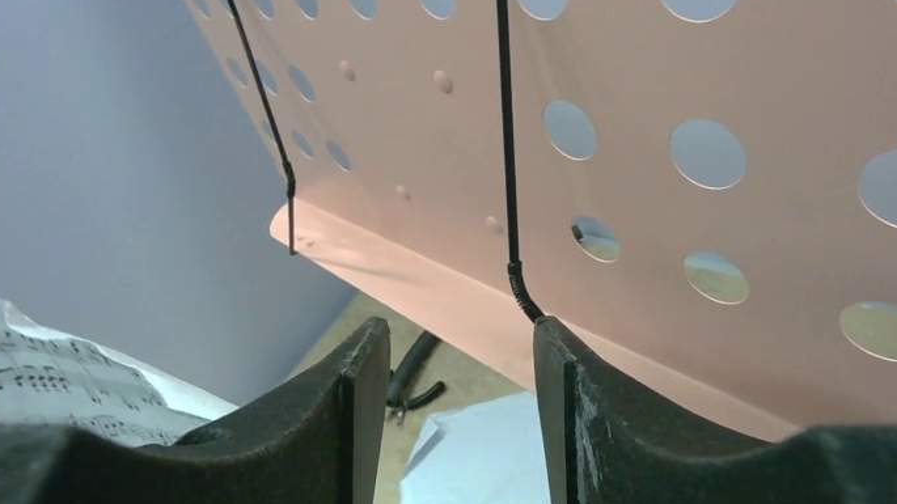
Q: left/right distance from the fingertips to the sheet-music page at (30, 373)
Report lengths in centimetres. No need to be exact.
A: left by 17cm
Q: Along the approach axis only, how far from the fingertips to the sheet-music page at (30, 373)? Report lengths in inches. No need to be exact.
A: 1in
